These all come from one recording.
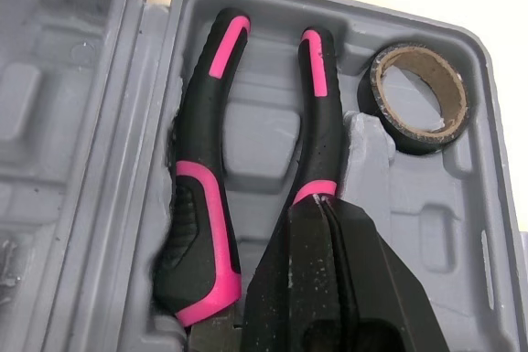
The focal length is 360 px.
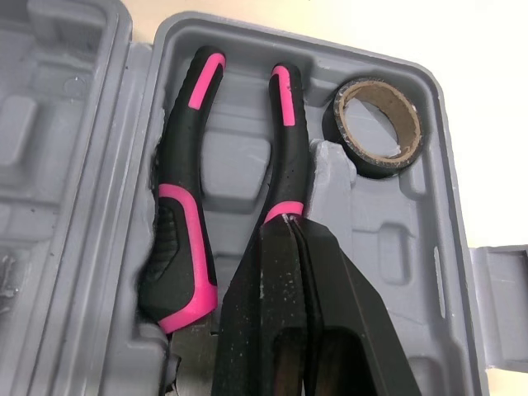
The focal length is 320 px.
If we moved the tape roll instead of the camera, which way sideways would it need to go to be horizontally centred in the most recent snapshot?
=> left
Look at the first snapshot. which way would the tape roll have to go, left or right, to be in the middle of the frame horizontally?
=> left
